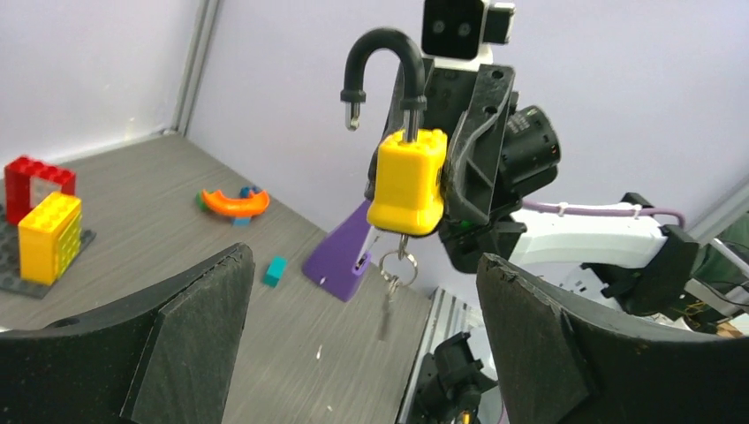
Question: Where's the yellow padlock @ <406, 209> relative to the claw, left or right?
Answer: right

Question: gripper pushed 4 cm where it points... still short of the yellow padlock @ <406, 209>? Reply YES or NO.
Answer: NO

